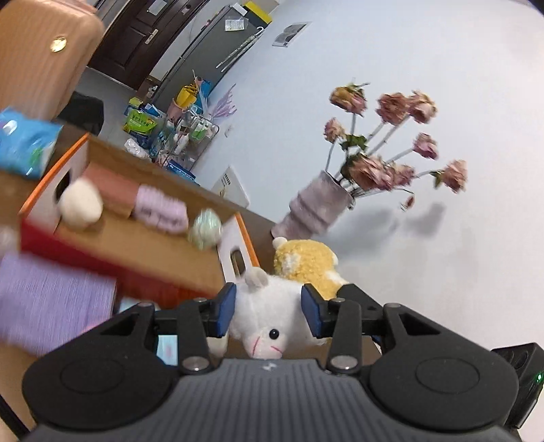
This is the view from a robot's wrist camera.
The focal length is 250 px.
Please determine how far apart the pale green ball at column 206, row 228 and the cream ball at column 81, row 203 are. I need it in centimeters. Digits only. 21.7
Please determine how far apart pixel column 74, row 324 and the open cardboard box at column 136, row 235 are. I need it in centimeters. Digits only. 20.6
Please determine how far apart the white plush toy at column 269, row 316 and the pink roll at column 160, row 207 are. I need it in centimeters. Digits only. 31.0
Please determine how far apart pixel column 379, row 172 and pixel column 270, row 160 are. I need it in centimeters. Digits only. 89.9
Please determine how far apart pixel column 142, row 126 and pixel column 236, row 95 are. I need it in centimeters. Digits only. 106.2
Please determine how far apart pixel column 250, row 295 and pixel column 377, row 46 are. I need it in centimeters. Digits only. 143.0
